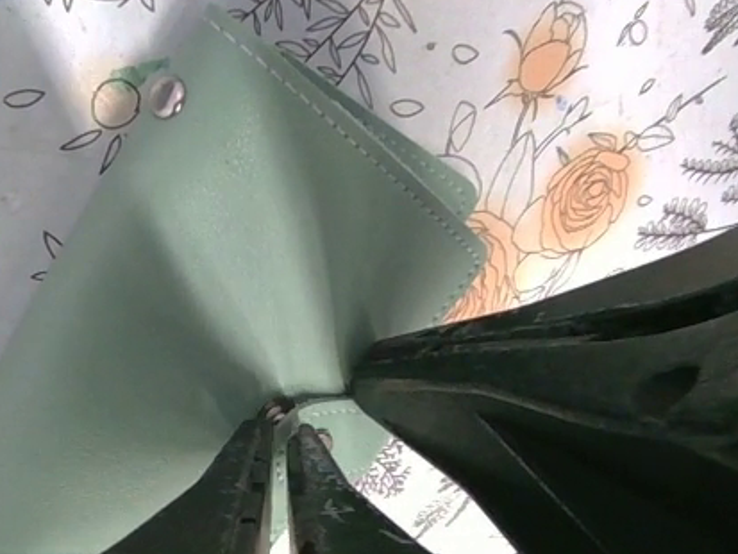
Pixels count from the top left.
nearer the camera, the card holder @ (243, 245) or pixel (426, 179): the card holder @ (243, 245)
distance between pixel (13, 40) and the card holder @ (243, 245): 0.049 meters
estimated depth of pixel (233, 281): 0.136 meters
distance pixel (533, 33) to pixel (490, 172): 0.029 meters
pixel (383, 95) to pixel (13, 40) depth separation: 0.037 meters
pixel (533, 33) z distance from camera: 0.163 meters
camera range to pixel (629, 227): 0.205 meters
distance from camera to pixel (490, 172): 0.173 meters
